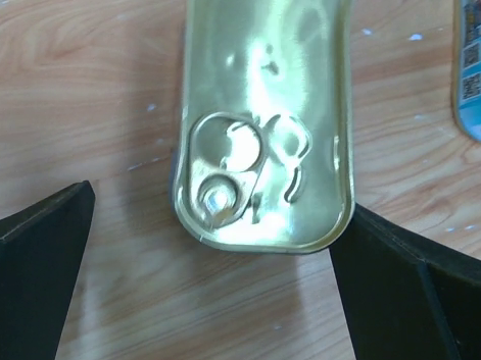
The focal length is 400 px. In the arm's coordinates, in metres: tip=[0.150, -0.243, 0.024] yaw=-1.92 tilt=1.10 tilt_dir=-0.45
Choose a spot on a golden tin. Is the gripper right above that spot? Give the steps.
Golden tin: pixel (262, 180)
Spot straight below the gripper: (207, 200)
Gap right in the image ≈ 0.008 m
Gap up in the image ≈ 0.003 m
Image right, in the arm's axes = (cos(yaw), sin(yaw)) = (cos(-1.92), sin(-1.92)) = (-0.342, -0.940)
Image up, in the arm's axes = (-sin(yaw), cos(yaw)) = (0.940, -0.342)
Move = gap right * image right + gap up * image up = 0.008 * (-0.342, -0.940) + 0.003 * (0.940, -0.342) = (0.000, -0.009) m
Goal = tip + move = (0.150, -0.243) + (0.000, -0.009) = (0.150, -0.252) m
Distance to move = sqrt(0.000^2 + (-0.009)^2) = 0.009 m
Lined up (within 0.02 m)? 0.009 < 0.02, so yes
